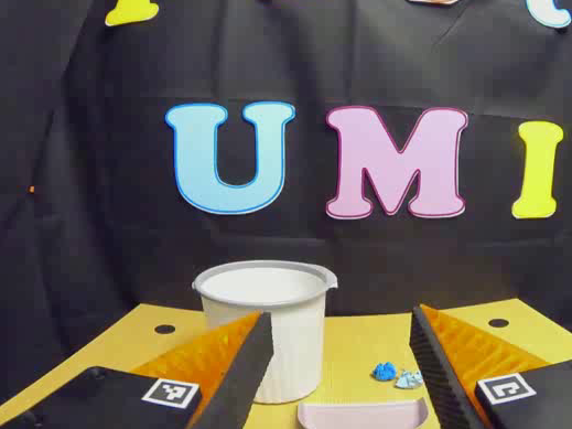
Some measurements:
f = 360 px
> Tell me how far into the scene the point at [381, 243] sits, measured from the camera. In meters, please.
Somewhere near 0.628 m.
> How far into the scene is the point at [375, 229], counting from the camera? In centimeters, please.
The depth is 62.5 cm.
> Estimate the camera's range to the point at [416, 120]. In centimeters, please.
I'd say 57.0 cm.
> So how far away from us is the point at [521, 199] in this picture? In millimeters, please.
About 578 mm.
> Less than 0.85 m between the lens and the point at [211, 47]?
Yep.
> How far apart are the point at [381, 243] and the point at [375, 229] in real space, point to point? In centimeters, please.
Straight line: 3.2 cm.
